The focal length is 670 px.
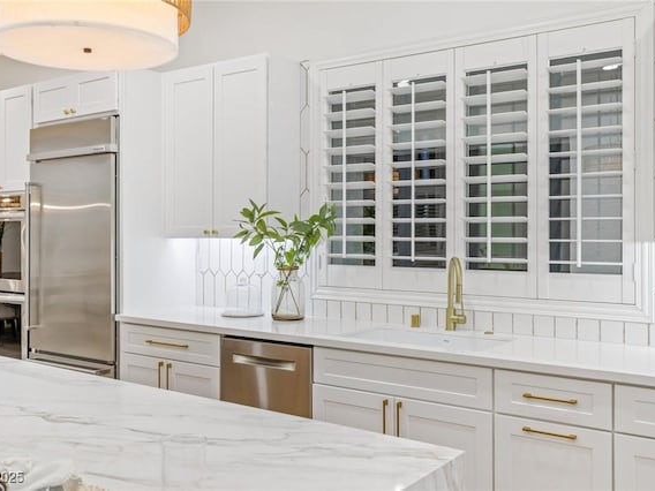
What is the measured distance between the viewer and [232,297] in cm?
391

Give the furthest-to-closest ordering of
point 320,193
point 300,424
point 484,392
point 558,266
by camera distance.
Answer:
point 320,193 → point 558,266 → point 484,392 → point 300,424

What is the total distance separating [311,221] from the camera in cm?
343

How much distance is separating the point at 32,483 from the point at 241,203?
2642 mm

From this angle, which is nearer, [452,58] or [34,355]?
[452,58]

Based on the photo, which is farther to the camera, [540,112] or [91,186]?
[91,186]

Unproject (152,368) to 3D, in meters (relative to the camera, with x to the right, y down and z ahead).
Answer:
(-0.95, 0.67, 3.62)

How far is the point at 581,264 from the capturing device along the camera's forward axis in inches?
114

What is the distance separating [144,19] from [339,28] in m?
2.10

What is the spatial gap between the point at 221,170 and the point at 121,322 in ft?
3.39

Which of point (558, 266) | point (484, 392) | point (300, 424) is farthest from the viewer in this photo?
point (558, 266)

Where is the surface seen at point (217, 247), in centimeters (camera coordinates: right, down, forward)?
(-70, 1, 421)

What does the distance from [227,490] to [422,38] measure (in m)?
2.80

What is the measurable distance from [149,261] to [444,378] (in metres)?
2.11

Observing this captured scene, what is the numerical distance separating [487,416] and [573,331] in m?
0.70

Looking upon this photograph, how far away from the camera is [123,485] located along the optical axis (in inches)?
46.8

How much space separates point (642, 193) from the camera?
2783 mm

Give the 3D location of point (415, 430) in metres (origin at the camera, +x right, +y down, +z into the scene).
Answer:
(0.36, 0.75, 2.70)

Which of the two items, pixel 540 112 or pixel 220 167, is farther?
pixel 220 167

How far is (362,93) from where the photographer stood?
11.6 feet

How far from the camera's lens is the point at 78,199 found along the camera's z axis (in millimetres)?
3963

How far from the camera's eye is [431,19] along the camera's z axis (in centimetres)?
341

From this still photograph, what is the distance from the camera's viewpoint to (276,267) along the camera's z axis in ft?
12.1
